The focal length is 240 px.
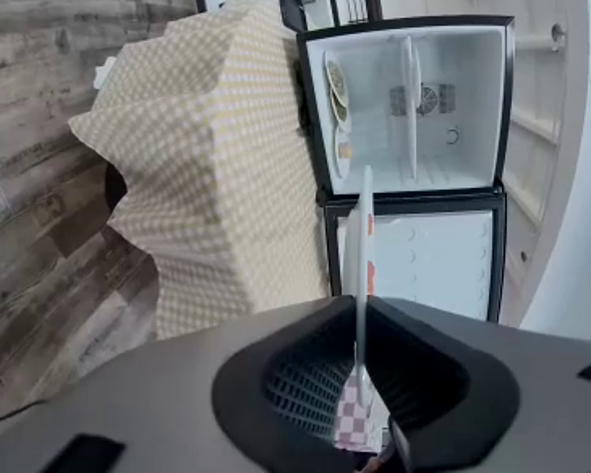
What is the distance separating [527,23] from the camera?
5.570 ft

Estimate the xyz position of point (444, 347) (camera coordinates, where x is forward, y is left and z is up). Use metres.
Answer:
(0.063, -0.041, -0.035)

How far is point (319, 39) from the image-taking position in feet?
1.336

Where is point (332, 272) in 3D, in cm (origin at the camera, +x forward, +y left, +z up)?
(67.1, -9.8, -10.0)

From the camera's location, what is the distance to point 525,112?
8.797 feet

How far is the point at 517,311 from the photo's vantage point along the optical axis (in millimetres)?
2247

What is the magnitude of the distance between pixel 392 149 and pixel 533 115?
4305 mm

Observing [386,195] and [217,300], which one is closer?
[217,300]

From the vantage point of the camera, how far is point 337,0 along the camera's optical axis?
90.1 centimetres

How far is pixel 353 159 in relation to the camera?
0.773 m

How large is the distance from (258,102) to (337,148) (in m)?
0.278

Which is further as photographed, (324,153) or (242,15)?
(324,153)

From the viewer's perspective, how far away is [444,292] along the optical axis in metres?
0.598

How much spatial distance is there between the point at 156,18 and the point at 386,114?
1.155m

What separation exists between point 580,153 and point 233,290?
2.213m

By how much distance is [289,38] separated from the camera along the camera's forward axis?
1.537 ft

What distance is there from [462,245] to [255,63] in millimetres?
626

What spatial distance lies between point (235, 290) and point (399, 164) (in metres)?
0.583

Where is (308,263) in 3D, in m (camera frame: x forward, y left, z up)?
(0.613, -0.031, -0.066)

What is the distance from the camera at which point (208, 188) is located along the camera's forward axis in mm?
330

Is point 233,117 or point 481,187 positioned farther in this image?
point 481,187
